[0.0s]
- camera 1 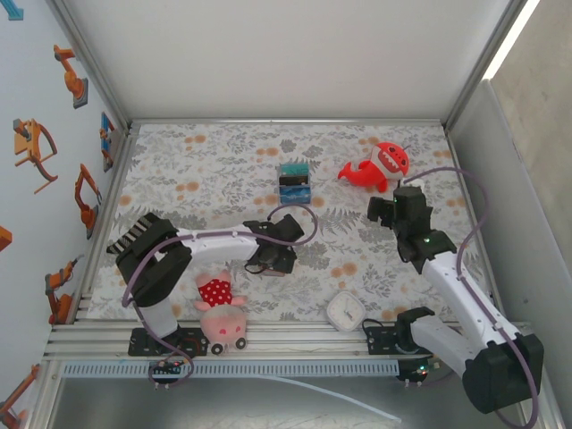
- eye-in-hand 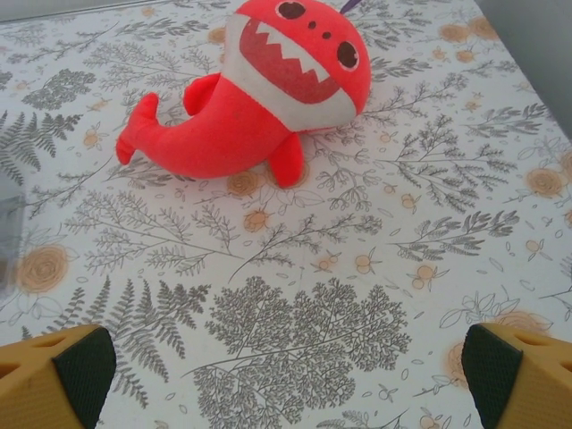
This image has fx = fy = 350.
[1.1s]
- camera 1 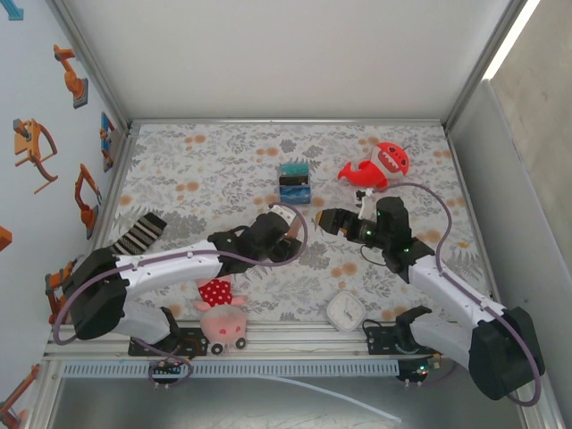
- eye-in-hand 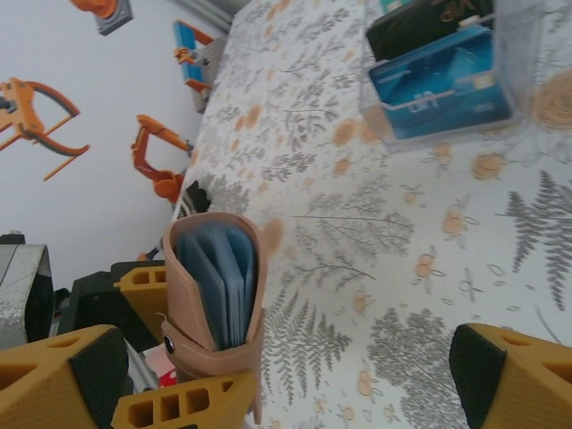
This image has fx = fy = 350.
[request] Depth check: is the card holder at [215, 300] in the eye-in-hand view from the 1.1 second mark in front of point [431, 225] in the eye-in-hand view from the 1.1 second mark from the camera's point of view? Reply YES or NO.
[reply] YES
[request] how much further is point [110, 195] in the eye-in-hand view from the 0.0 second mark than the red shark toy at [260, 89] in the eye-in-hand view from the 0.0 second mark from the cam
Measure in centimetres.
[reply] 4.9 cm
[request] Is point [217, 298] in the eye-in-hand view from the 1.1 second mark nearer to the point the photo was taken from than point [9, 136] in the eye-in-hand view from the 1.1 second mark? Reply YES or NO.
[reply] YES
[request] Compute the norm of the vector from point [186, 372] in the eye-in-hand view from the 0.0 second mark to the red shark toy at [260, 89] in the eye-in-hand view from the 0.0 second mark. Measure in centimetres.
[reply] 20.9 cm
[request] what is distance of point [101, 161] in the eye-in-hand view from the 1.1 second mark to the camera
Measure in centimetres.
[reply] 70.2 cm
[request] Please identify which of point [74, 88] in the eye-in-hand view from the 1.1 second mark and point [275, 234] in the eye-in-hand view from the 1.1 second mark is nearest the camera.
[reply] Point [275, 234] in the eye-in-hand view from the 1.1 second mark
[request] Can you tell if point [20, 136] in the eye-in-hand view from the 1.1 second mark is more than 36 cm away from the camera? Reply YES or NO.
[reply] YES
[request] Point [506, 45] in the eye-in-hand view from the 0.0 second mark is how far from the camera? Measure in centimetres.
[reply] 42.2 cm
